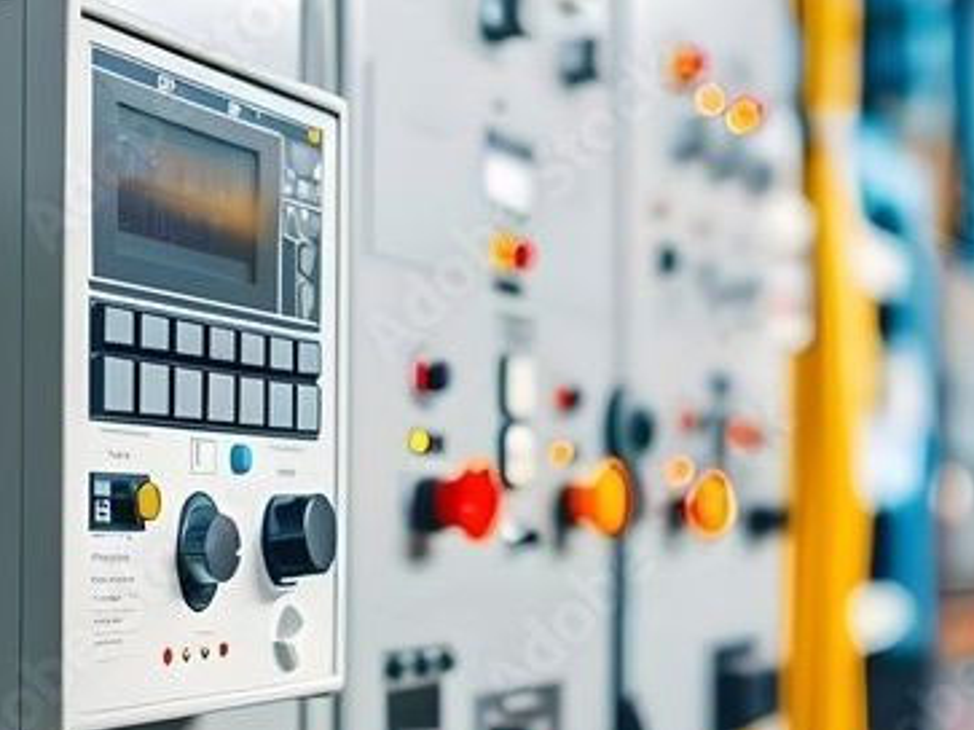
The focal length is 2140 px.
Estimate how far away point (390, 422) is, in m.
1.163
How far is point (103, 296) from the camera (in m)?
0.845
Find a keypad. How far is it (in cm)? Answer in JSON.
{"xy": [202, 374], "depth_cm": 89.6}
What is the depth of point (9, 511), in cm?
82.9
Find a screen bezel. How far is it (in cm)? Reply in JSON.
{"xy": [162, 253], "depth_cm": 88.6}
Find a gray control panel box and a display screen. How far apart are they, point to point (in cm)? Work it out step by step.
Gray control panel box: pixel (124, 379), depth ≈ 85.2 cm
Display screen: pixel (189, 194), depth ≈ 90.4 cm
Gap across the image ≈ 8.3 cm
Depth gap = 90.4 - 85.2 = 5.2 cm
Total distance = √(gap across the image² + depth gap²) = √(8.3² + 5.2²) = 9.8 cm
